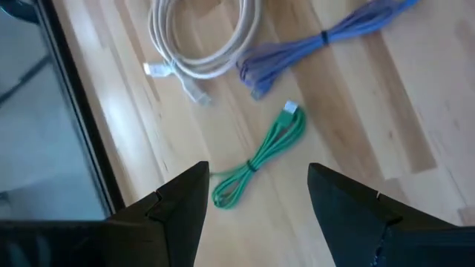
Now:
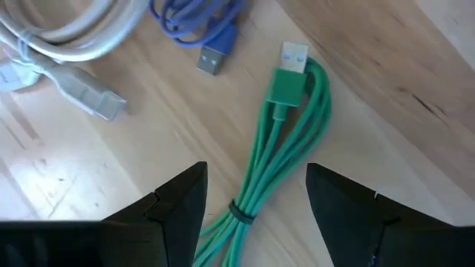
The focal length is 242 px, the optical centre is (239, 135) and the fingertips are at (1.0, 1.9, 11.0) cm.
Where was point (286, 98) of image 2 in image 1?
[283, 122]
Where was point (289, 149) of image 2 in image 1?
[278, 144]
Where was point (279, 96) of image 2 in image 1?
[280, 120]
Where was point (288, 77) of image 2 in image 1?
[285, 114]
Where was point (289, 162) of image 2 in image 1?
[278, 150]
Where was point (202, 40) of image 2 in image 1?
[254, 85]
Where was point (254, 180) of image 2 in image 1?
[261, 153]
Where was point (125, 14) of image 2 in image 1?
[224, 66]
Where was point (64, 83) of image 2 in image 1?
[186, 83]
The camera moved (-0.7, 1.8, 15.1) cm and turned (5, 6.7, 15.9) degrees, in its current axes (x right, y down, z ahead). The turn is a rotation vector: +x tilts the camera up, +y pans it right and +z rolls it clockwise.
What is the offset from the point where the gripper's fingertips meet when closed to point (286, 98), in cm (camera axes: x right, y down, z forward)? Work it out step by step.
Match in image 1: (283, 122)
Lens distortion: small
With the camera's turn undone = (283, 122) rotated by (-5, -6.7, -15.9) degrees = (252, 135)
Disparity in y = 135 − 98 = 37 px
Pixels from centre = 135 − 135 = 0 px
Depth = (focal length × move down − pixels from centre × move ahead) / disparity = (242 × 1.8 − 0 × 15.1) / 37 = (435.6 − 0) / 37 = 435.6 / 37 = 11.8 cm
Right of the camera = (x − centre x) × depth / focal length = (286 − 239) × 11.8 / 242 = 2.3 cm
Down from the camera = (y − centre y) × depth / focal length = (98 − 135) × 11.8 / 242 = -1.8 cm
Offset = (right, down, depth) − fingertips = (2.3, -1.8, 11.8) − (1.0, 1.9, 11.0) = (1.3, -3.7, 0.8) cm
Would closing now pinch that exact spot? no
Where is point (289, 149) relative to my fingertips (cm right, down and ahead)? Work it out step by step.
Match in image 1: (278, 144)
Lens distortion: small
With the camera's turn undone = (278, 144) rotated by (-5, -6.7, -15.9) degrees = (254, 158)
Disparity in x = 254 − 289 = -35 px
Pixels from centre = 254 − 239 = 15 px
Depth = (focal length × move right − pixels from centre × move ahead) / disparity = (242 × (-0.7) − 15 × 15.1) / (-35) = (-169.4 − 226.5) / (-35) = -395.9 / (-35) = 11.3 cm
Right of the camera = (x − centre x) × depth / focal length = (289 − 239) × 11.3 / 242 = 2.3 cm
Down from the camera = (y − centre y) × depth / focal length = (149 − 135) × 11.3 / 242 = 0.7 cm
Offset = (right, down, depth) − fingertips = (2.3, 0.7, 11.3) − (1.0, 1.9, 11.0) = (1.3, -1.2, 0.3) cm
Would closing now pinch that exact spot? maybe
